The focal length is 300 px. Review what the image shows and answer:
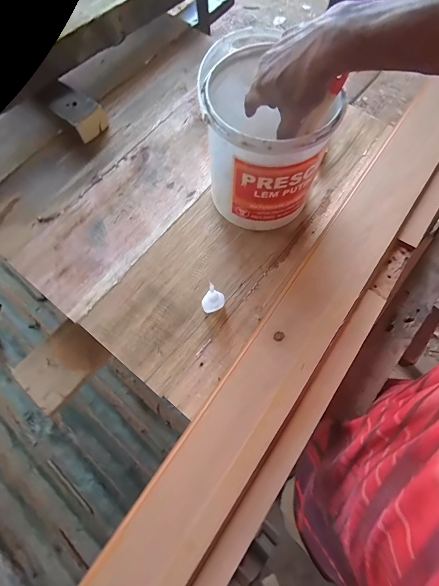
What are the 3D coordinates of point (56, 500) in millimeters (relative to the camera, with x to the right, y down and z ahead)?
(-478, 610, 893)

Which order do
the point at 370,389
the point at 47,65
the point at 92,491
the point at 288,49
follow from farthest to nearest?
1. the point at 92,491
2. the point at 47,65
3. the point at 370,389
4. the point at 288,49

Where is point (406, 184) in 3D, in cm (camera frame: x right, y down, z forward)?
(30.5, -17.8, 49.6)

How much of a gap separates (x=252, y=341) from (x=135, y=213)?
318 millimetres

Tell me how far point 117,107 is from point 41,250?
349 millimetres

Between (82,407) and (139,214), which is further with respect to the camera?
(82,407)

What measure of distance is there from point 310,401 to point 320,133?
1.108ft

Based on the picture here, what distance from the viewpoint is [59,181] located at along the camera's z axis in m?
0.574

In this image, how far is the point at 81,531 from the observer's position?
0.861 metres

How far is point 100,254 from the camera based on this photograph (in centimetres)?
51.6

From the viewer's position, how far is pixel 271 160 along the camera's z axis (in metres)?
0.374

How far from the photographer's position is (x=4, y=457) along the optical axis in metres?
0.938

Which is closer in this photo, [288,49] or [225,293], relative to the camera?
[288,49]

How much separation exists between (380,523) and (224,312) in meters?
0.303

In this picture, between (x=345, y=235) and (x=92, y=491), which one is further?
(x=92, y=491)

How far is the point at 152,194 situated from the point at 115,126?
0.611 ft

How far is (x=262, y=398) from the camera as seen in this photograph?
1.286 ft

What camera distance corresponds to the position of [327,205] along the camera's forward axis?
54.5 cm

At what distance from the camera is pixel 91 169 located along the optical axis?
1.910 feet

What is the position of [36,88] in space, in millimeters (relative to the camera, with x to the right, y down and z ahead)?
(-364, -408, 605)

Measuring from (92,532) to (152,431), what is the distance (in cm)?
29.7

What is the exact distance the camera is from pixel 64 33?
1.877 feet

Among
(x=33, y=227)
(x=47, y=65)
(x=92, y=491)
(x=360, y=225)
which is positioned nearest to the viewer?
(x=360, y=225)
